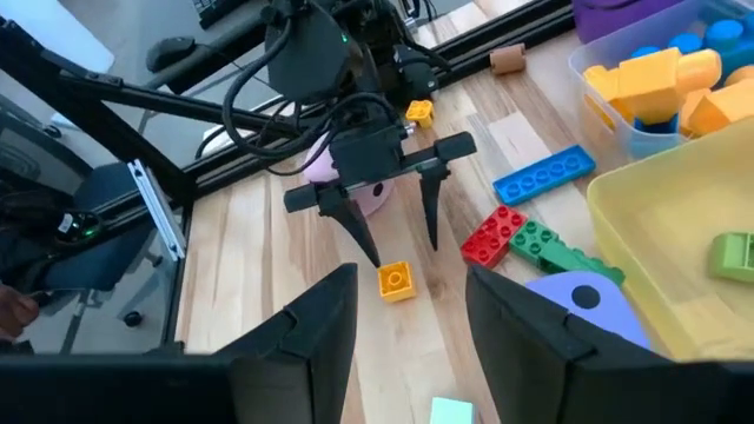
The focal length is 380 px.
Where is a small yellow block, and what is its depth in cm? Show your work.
Pixel: (396, 283)
Opposite edges: (391, 263), (399, 299)
Size in pixels = √((399 − 391)² + (299 − 263)²) = 37 px
Physical size ≈ 3.6 cm
Distance = focal length × physical size / size in pixels = 380 × 3.6 / 37 = 37.0 cm
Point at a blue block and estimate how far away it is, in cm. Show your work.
Pixel: (569, 164)
Opposite edges: (500, 195), (588, 156)
Size in pixels = √((588 − 500)² + (195 − 156)²) = 96 px
Physical size ≈ 9.5 cm
Distance = focal length × physical size / size in pixels = 380 × 9.5 / 96 = 37.6 cm
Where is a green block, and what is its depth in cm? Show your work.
Pixel: (732, 252)
Opposite edges: (731, 232), (731, 278)
Size in pixels = 278 − 232 = 46 px
Physical size ≈ 3.5 cm
Distance = focal length × physical size / size in pixels = 380 × 3.5 / 46 = 28.9 cm
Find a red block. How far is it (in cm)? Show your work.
Pixel: (485, 246)
Opposite edges: (471, 263), (519, 212)
Size in pixels = √((519 − 471)² + (263 − 212)²) = 70 px
Physical size ≈ 6.7 cm
Distance = focal length × physical size / size in pixels = 380 × 6.7 / 70 = 36.4 cm
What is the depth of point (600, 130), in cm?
36.8
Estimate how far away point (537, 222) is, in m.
0.381
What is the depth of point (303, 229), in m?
0.494
